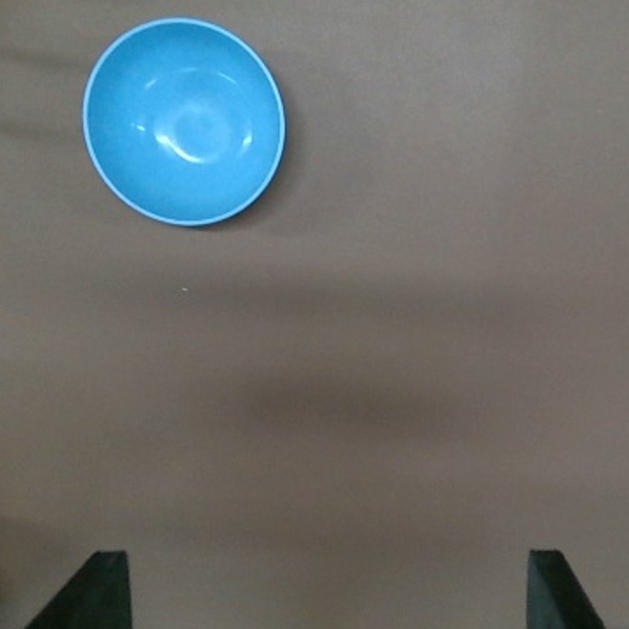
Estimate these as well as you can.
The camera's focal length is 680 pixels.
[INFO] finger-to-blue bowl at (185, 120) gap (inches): 15.9
